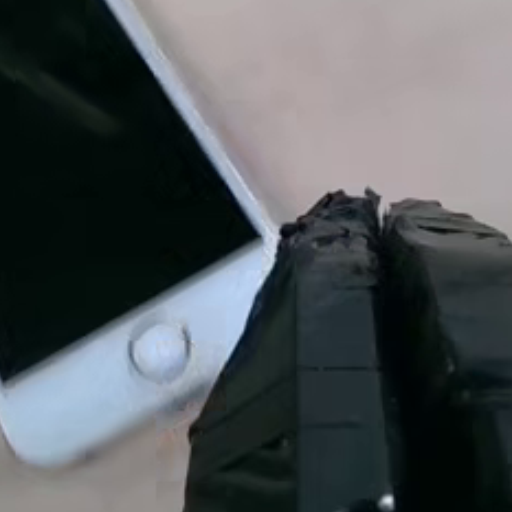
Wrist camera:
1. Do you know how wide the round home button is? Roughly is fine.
roughly 1 cm
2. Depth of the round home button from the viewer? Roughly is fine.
roughly 15 cm
